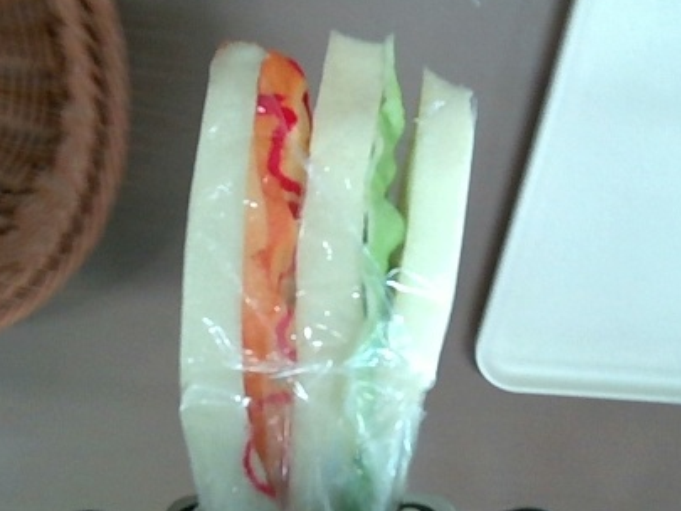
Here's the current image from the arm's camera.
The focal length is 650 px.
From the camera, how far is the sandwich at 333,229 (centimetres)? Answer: 10.8
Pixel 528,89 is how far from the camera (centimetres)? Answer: 32.9
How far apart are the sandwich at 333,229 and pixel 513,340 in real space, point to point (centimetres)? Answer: 31.7
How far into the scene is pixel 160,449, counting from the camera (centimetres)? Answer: 43.6
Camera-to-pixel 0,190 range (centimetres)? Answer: 32.8
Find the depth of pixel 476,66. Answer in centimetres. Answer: 32.2
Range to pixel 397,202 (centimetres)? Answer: 11.8
